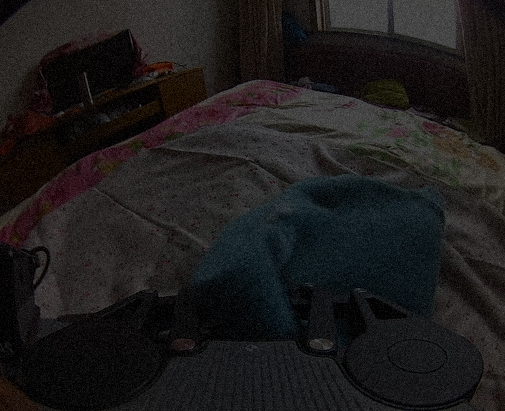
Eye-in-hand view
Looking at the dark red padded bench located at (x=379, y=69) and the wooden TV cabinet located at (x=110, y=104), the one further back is the dark red padded bench.
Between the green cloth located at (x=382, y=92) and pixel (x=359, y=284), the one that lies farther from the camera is the green cloth located at (x=382, y=92).
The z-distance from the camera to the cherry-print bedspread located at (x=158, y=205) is 0.387 m.
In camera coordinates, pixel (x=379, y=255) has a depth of 0.152 m.
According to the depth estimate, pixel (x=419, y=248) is 0.159 m from the camera.
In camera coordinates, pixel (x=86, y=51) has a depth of 0.887 m.
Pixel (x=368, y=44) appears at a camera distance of 1.401 m.
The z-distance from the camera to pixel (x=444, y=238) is 0.270 m.
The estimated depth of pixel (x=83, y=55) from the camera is 0.886 m.
